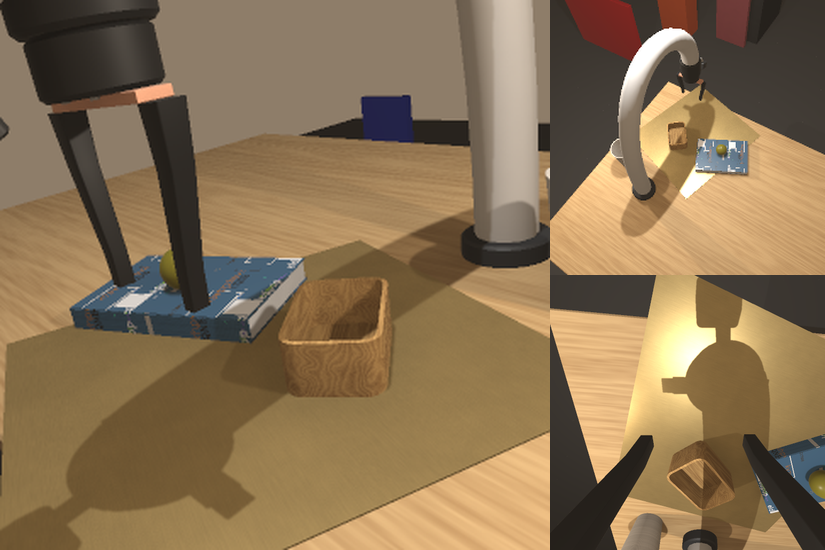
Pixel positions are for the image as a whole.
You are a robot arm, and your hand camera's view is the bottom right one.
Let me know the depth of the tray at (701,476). 29.4 cm
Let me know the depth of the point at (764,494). 27.1 cm
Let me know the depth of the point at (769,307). 83.5 cm
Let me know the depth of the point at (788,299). 80.8 cm
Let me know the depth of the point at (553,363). 113.0 cm
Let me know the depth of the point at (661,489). 32.4 cm
